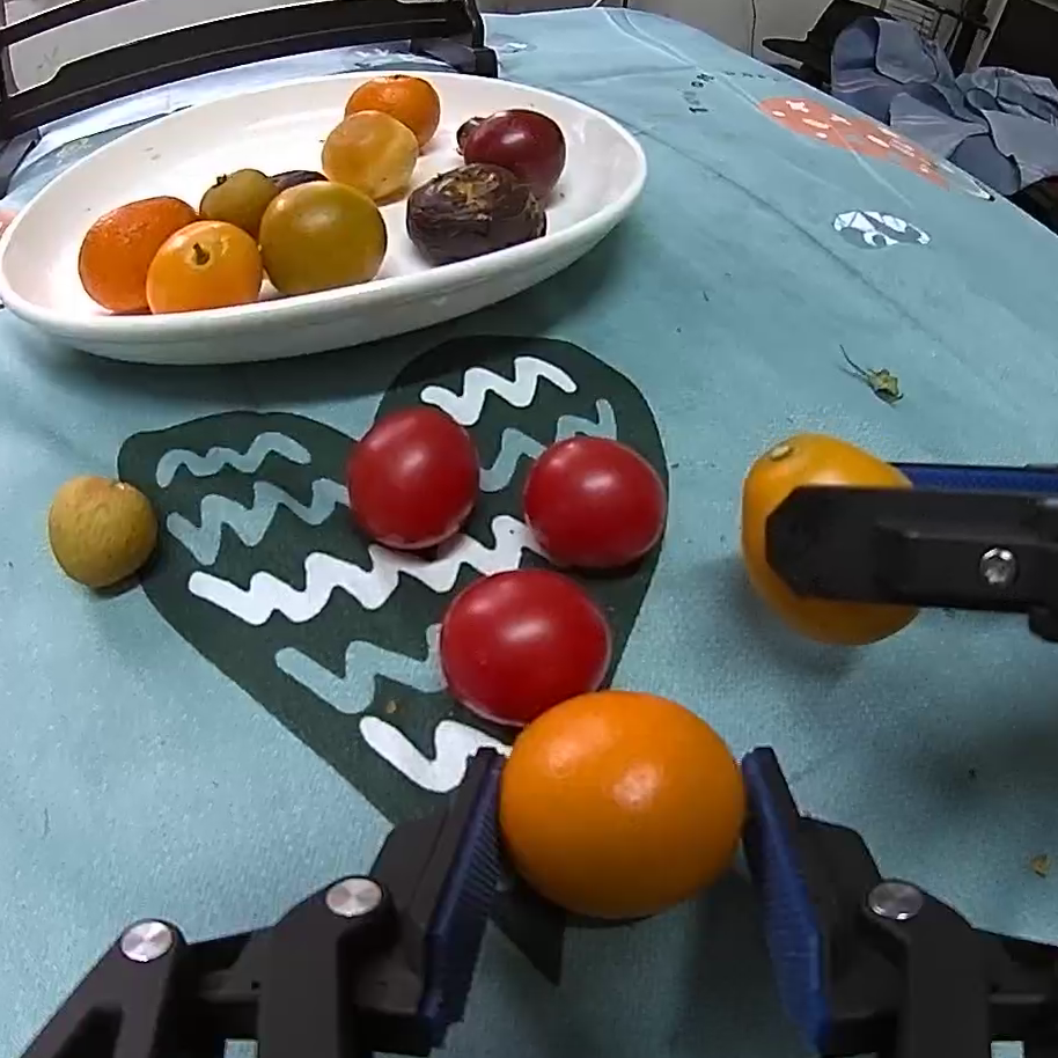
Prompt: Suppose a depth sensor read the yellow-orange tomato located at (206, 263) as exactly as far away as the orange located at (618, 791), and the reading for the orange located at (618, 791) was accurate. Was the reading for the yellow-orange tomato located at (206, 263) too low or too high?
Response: too low

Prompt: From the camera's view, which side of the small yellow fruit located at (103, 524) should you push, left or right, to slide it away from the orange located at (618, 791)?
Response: right

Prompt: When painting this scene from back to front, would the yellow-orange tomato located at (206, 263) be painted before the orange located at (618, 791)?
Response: yes

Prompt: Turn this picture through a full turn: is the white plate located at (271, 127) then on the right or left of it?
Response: left

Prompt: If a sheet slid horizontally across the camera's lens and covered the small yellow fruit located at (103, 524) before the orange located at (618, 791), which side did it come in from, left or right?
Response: left

